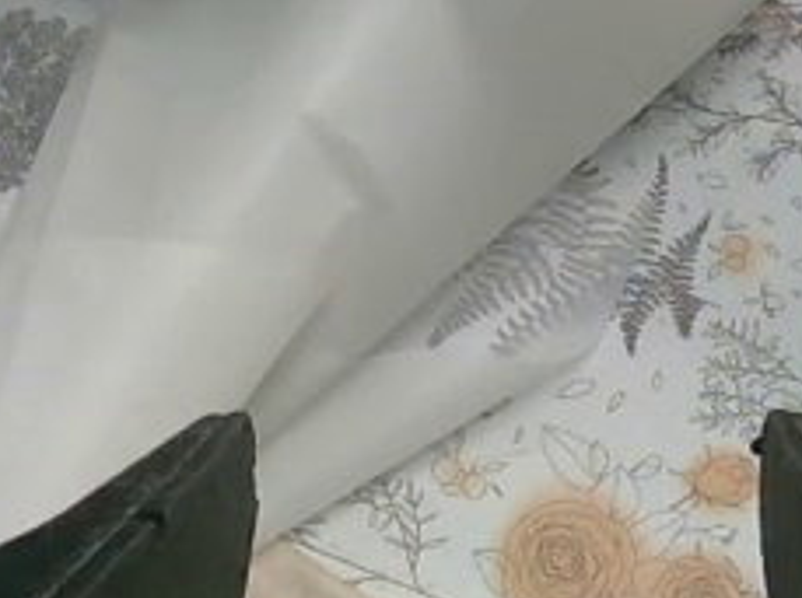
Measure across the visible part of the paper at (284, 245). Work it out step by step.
True size ≈ 17.0 cm
Endpoints: (59, 117), (527, 383)
Size in pixels = sqrt((527 - 59)^2 + (383 - 117)^2) = 538 px
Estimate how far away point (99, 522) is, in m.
0.107
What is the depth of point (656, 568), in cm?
41.9
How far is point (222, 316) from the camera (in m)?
0.392
